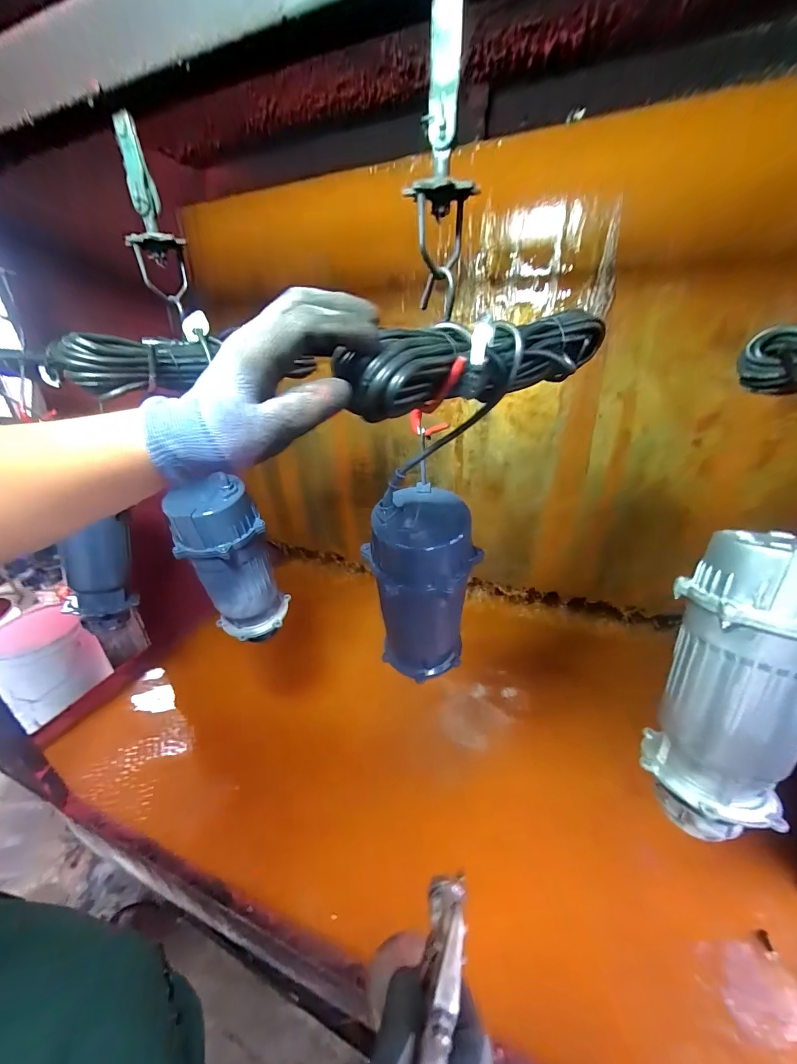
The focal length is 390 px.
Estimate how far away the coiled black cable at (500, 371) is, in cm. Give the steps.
Opposite edges: (336, 377), (604, 338)
Real span: about 25.8 cm
Span in pixels = sqrt((604 - 336)^2 + (377 - 338)^2) = 271 px
Depth = focal length * real span / span in pixels = 390 * 25.8 / 271 = 37.1 cm
